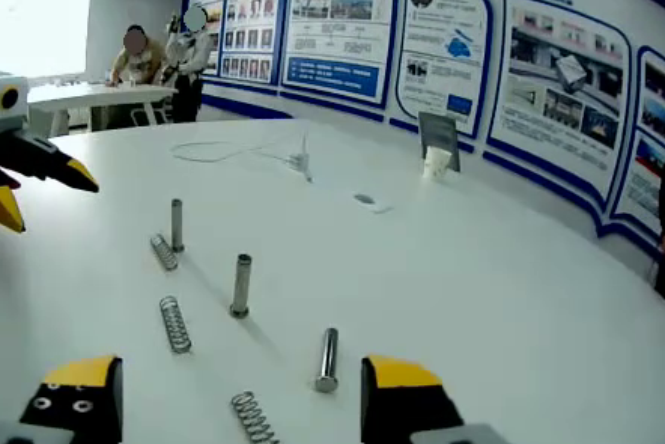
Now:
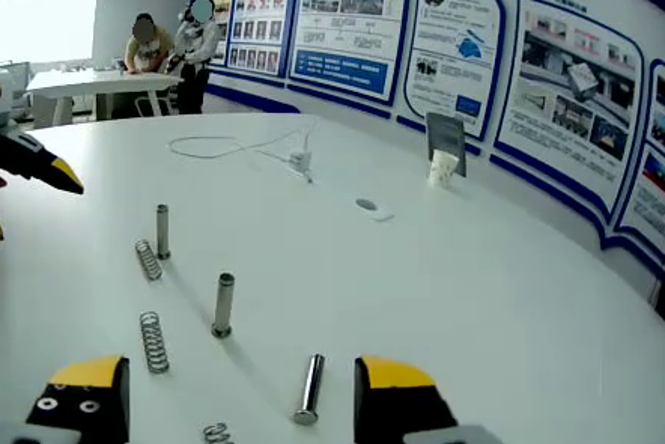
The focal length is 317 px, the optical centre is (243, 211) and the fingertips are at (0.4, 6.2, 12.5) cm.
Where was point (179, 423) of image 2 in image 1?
[204, 397]
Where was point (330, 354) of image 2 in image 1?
[341, 329]
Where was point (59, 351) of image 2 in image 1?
[82, 338]
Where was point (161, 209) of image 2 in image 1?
[176, 203]
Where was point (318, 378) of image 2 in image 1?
[333, 349]
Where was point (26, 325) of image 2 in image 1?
[47, 316]
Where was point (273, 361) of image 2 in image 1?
[290, 337]
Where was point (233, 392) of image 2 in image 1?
[255, 365]
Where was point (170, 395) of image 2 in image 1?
[193, 372]
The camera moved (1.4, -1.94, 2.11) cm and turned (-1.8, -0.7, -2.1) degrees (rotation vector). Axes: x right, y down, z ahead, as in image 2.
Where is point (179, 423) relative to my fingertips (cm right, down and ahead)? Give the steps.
Match in image 1: (204, 397)
Lens distortion: too large to triangulate
Estimated depth ≈ 16.8 cm
Right of the camera ≈ -4.1 cm
Down from the camera ≈ 13.7 cm
From the fingertips = (right, down, depth) - fingertips = (-4.1, 13.7, 16.8) - (0.4, 6.2, 12.5) = (-4.5, 7.5, 4.3) cm
Between the fingers? no
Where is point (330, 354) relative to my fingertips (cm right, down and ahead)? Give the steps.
Match in image 1: (341, 329)
Lens distortion: too large to triangulate
Estimated depth ≈ 23.5 cm
Right of the camera ≈ 7.1 cm
Down from the camera ≈ 11.8 cm
From the fingertips = (right, down, depth) - fingertips = (7.1, 11.8, 23.5) - (0.4, 6.2, 12.5) = (6.7, 5.6, 11.0) cm
Between the fingers? no
